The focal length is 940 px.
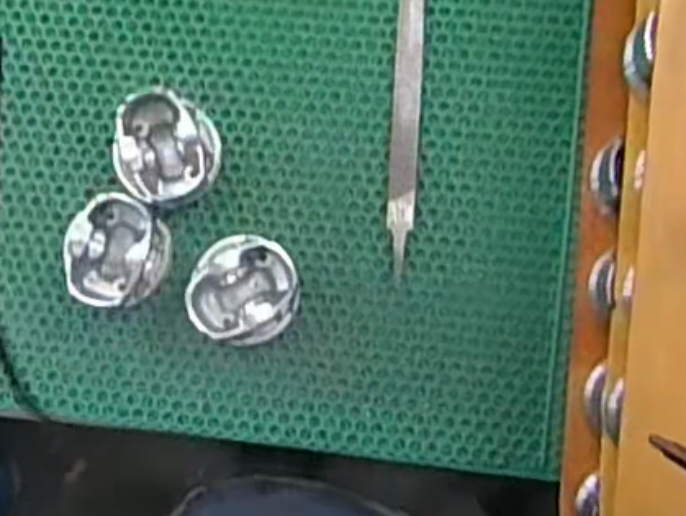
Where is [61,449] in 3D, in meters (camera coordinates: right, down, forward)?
(-0.429, 0.291, 1.377)

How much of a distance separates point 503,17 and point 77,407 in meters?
0.45

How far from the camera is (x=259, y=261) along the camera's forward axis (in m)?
0.70

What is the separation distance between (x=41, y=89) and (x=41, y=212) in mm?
98

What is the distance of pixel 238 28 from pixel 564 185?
27.7cm

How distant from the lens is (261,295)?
2.310 feet

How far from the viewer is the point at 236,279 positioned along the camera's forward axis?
70.1 centimetres

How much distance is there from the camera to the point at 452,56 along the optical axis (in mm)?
736

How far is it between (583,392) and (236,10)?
39.2 centimetres

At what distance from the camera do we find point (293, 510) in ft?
2.22

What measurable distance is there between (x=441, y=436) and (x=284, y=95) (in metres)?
0.29

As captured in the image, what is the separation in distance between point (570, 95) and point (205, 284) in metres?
0.31

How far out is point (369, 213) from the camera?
722 millimetres

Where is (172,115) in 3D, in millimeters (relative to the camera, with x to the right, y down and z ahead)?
(-128, -106, 695)

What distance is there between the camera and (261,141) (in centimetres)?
72.7

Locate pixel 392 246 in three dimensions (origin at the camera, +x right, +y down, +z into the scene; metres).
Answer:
(0.035, -0.008, 0.718)

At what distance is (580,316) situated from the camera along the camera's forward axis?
71.6 centimetres

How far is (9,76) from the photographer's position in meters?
0.73
